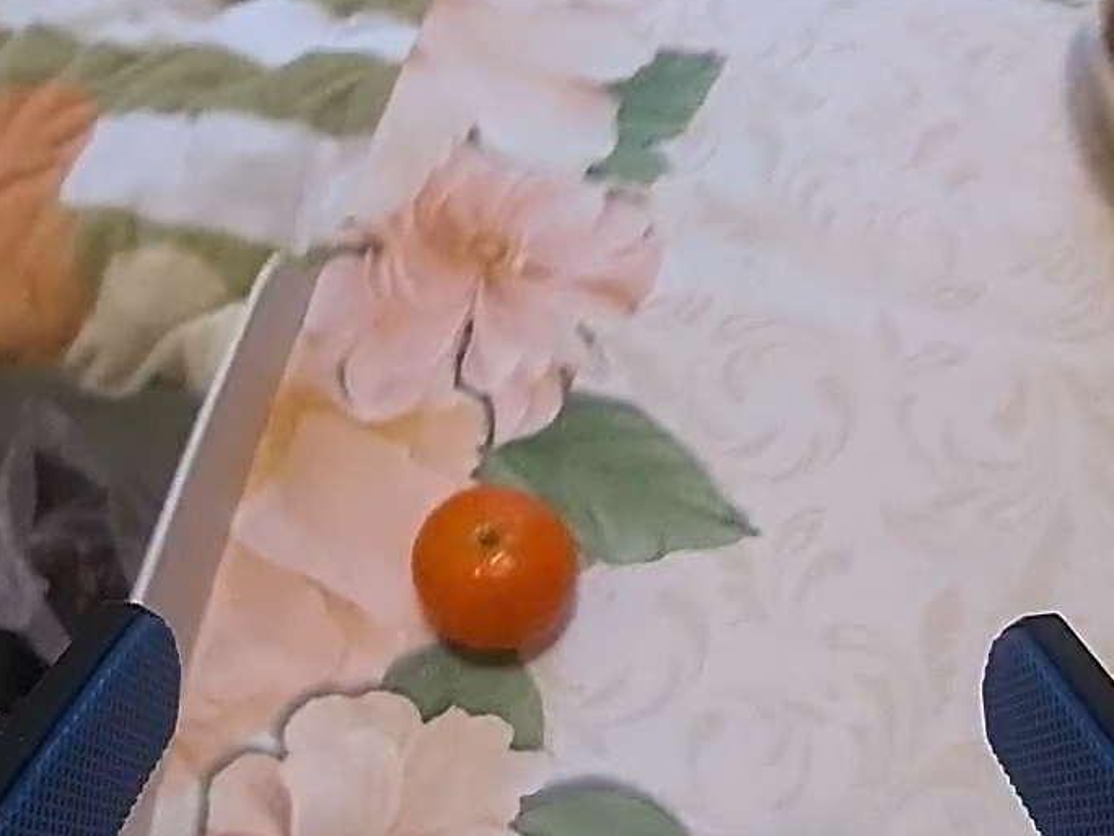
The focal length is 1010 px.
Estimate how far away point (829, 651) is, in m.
0.230
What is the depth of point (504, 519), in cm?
21.7
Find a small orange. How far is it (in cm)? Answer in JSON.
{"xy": [489, 554], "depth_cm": 21.2}
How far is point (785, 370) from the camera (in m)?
0.272
